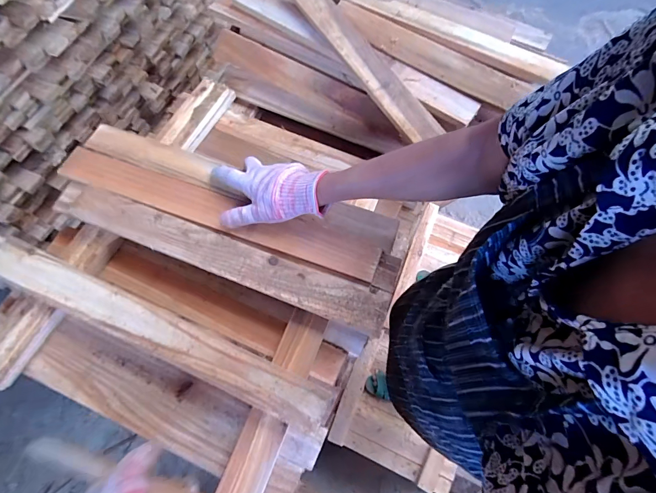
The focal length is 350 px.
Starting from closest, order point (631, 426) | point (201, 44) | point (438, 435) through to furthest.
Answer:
1. point (631, 426)
2. point (438, 435)
3. point (201, 44)

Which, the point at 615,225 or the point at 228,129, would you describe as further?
the point at 228,129

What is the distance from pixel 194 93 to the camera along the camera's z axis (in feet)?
2.036

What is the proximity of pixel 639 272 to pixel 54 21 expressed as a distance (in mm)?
1010

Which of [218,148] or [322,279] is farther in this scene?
[218,148]

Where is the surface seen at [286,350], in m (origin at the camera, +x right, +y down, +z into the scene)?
(-0.057, 0.141, 0.476)

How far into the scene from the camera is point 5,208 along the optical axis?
2.509 ft

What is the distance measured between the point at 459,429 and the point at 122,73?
3.454ft

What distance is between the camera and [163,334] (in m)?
0.450

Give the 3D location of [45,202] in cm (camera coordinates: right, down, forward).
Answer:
(-69.4, -10.8, 86.1)

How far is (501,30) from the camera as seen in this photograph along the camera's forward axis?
25.38 inches

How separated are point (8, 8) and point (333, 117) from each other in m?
0.617

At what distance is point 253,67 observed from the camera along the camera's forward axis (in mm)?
669

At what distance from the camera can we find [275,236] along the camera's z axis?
50.7 cm

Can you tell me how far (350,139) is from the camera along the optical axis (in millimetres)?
660

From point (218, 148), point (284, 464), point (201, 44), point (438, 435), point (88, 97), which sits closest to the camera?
point (284, 464)

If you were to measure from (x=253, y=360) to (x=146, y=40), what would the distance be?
0.893 meters

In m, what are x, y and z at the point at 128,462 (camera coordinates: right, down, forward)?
(-0.187, 0.203, 0.329)

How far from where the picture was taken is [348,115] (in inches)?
25.25

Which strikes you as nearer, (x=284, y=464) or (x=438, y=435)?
(x=284, y=464)

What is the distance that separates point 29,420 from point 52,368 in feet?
4.894

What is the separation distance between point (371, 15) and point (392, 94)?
0.173 meters

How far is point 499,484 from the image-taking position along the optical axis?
0.272 metres
